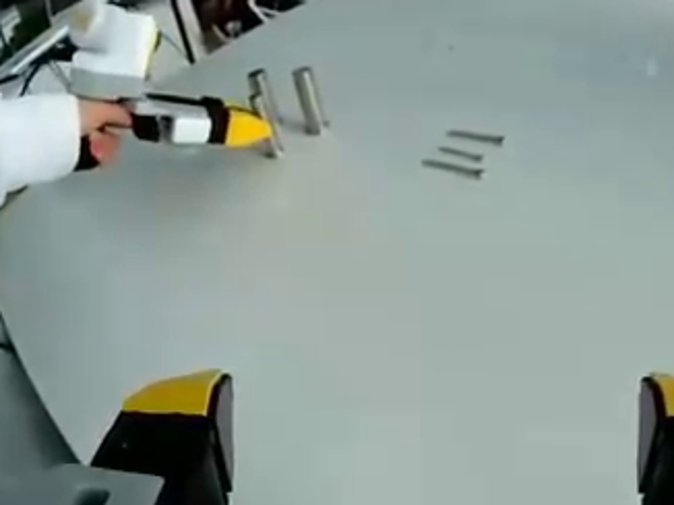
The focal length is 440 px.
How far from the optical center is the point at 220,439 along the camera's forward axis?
0.080m

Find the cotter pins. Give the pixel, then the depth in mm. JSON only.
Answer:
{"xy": [460, 154], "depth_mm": 342}

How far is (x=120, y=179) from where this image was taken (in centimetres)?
46.7

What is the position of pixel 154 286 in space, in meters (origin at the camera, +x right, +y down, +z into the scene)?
(-0.143, 0.030, 0.321)

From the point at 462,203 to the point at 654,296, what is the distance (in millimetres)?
148

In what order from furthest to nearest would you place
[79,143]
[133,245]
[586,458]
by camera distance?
1. [133,245]
2. [79,143]
3. [586,458]

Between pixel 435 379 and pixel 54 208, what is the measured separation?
491 mm

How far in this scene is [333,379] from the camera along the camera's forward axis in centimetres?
23.1

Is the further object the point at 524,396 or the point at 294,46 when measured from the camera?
the point at 294,46

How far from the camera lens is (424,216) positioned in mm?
302

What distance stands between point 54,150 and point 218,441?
11.54 inches

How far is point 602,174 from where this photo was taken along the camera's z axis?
28.0cm

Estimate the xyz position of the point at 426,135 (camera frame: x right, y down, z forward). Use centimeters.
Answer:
(7.9, -10.4, 37.4)

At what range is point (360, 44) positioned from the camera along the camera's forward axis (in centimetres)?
59.2

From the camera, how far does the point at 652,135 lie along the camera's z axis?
295mm

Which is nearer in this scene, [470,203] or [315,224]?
[470,203]

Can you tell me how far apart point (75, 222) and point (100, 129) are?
6.70 inches

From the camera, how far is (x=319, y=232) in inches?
12.47
